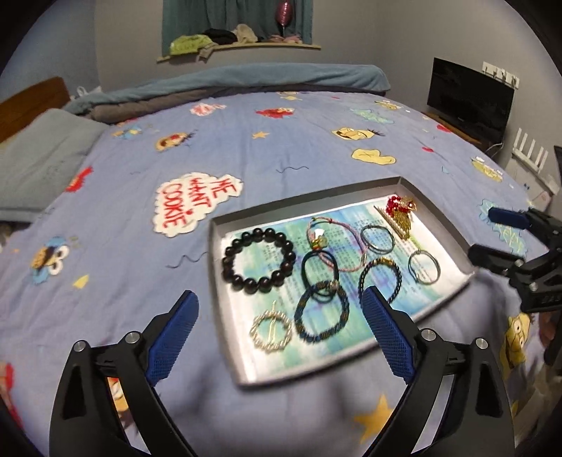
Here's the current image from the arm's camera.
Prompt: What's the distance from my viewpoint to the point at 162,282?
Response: 22.0 cm

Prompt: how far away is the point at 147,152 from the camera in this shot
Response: 46.6 cm

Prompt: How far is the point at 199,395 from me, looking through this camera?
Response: 13.9 cm

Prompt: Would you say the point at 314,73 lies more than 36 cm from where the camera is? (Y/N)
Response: Y

